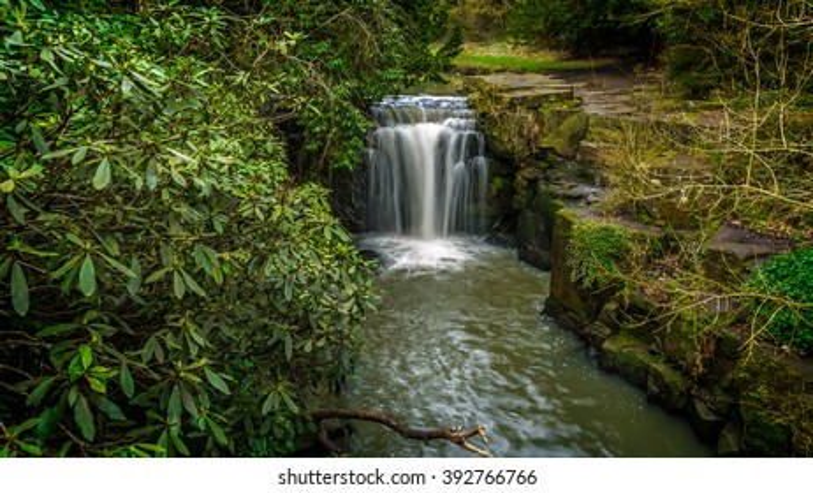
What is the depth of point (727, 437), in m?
5.414
